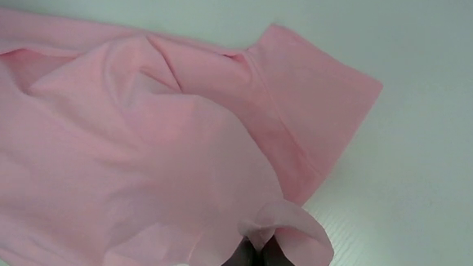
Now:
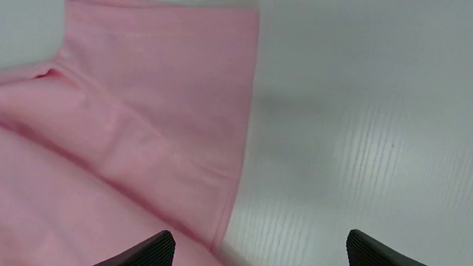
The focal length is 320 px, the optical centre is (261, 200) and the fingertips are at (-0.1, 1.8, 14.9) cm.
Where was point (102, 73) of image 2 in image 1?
[269, 72]
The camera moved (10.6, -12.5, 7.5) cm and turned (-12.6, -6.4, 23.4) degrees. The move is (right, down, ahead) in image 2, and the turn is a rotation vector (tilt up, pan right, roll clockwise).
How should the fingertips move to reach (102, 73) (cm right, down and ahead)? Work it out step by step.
Same point in image 1: (269, 72)
Lens distortion: small
With the camera's turn undone = (269, 72) rotated by (12.6, 6.4, -23.4) degrees = (234, -16)
Parallax in x = 234 - 102 = 132 px
Pixels from centre = 234 - 261 = -27 px
Depth = (focal length × move right - pixels from centre × move ahead) / parallax = (320 × 10.6 - (-27) × 7.5) / 132 = (3392 - (-202.5)) / 132 = 3594.5 / 132 = 27.2 cm
Right of the camera ≈ -13.7 cm
Down from the camera ≈ -10.9 cm
Offset = (right, down, depth) - fingertips = (-13.7, -10.9, 27.2) - (-0.1, 1.8, 14.9) = (-13.6, -12.7, 12.3) cm
Between the fingers? no
